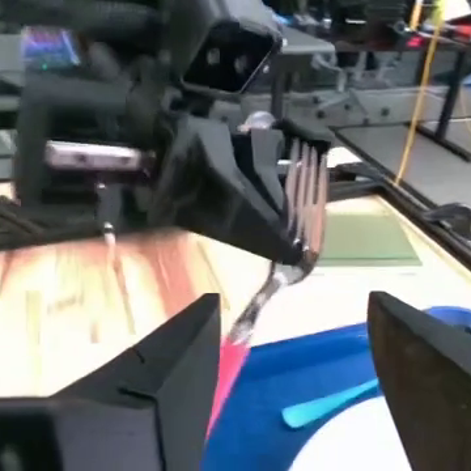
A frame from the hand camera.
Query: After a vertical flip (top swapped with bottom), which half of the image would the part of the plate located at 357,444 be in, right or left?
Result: right
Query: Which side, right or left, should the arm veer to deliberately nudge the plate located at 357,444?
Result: right
